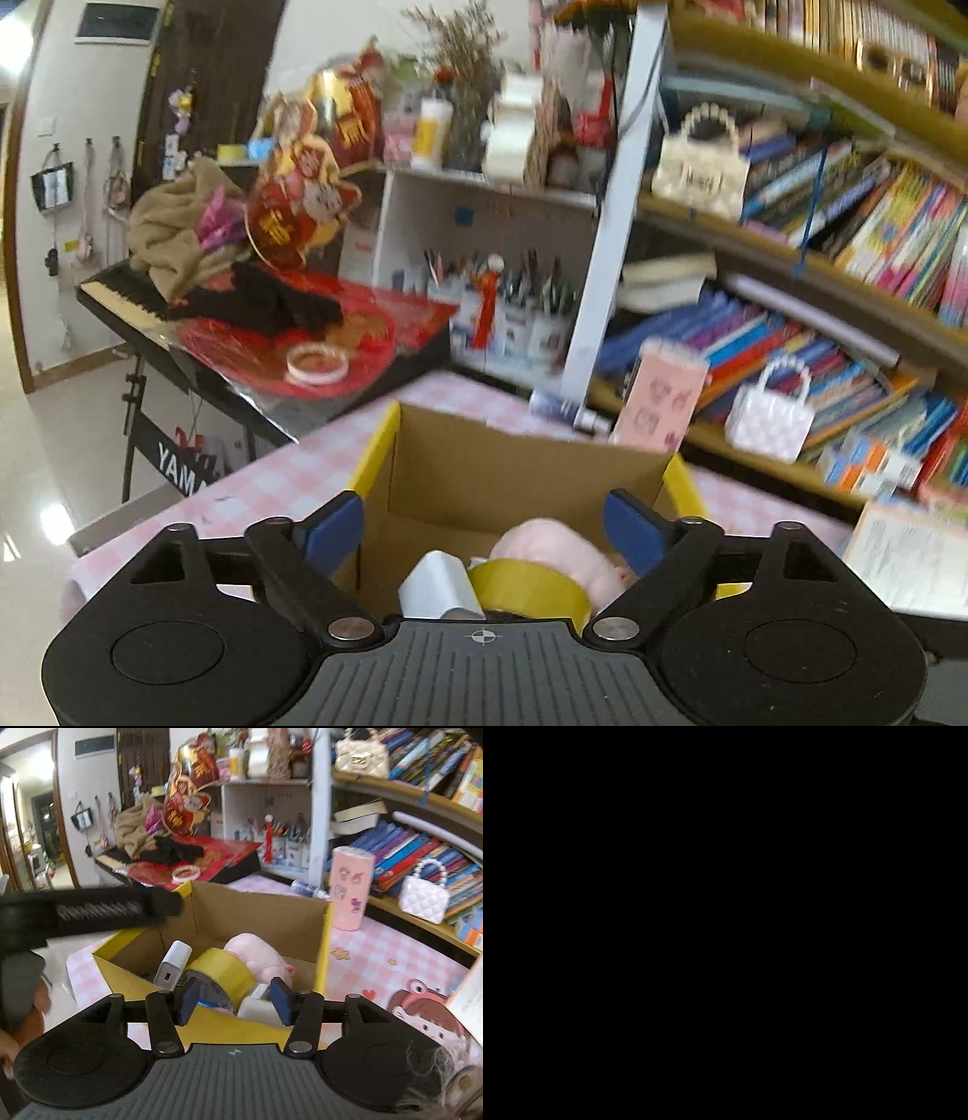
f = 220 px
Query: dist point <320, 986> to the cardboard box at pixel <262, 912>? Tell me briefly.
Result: Just about 19.4 cm.
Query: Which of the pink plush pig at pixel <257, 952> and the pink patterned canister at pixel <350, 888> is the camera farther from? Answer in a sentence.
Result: The pink patterned canister is the farther one.
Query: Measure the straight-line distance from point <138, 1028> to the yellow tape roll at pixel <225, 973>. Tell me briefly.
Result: About 15.5 cm, straight-line.
